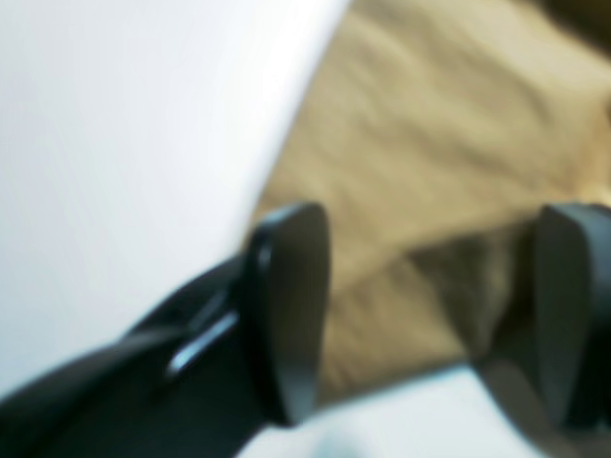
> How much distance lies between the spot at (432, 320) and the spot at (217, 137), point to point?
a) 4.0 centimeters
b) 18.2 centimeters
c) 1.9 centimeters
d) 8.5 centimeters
d
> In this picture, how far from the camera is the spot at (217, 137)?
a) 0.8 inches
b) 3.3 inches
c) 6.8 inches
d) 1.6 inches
c
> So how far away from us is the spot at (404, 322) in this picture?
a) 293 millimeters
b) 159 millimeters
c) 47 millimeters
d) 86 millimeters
b
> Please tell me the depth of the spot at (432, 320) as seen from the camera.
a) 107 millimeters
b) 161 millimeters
b
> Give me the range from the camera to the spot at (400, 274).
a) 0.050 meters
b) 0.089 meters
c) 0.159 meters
c
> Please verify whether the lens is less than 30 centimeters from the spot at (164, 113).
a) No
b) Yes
b
